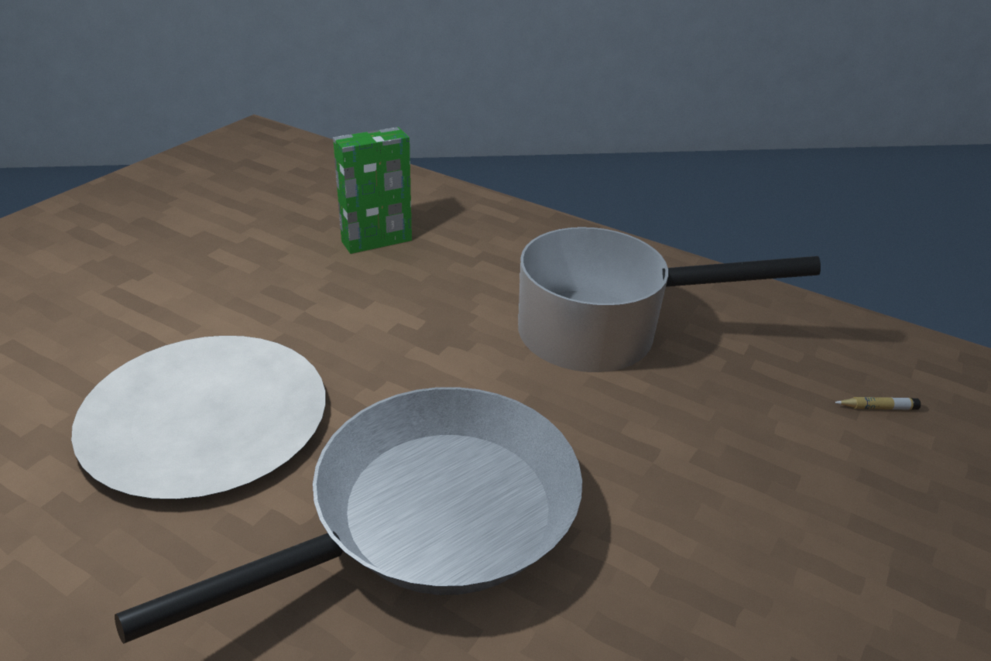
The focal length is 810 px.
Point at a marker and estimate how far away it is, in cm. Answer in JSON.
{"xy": [882, 403], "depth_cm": 89.0}
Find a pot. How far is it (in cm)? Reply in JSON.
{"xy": [612, 280], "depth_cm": 103.8}
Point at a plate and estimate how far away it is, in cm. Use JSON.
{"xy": [198, 417], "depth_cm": 83.7}
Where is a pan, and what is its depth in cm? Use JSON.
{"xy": [416, 502], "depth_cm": 75.7}
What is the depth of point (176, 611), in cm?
58.7
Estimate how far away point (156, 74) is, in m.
2.844
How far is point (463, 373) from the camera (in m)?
0.919
